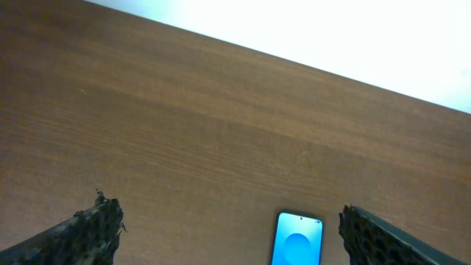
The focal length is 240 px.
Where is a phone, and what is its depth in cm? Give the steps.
Location: (299, 228)
Endpoints: (274, 237), (321, 242)
Apparent span = sqrt((321 - 274)^2 + (242 - 237)^2) = 47 px
Real span: about 7.5 cm
Distance = focal length * real span / apparent span = 240 * 7.5 / 47 = 38.3 cm
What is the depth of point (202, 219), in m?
0.36
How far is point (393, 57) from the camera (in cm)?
39.0
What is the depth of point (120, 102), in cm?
39.0
